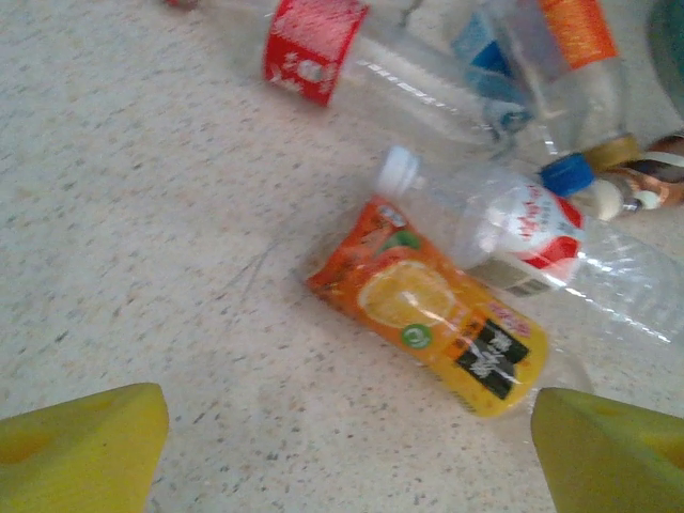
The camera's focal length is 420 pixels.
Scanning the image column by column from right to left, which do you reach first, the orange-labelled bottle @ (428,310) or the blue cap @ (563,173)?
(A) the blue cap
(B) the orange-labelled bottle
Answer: A
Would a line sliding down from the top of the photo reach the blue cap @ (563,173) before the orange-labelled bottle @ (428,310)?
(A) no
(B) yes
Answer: B
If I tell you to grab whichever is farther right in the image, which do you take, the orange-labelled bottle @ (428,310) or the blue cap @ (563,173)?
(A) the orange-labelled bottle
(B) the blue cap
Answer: B
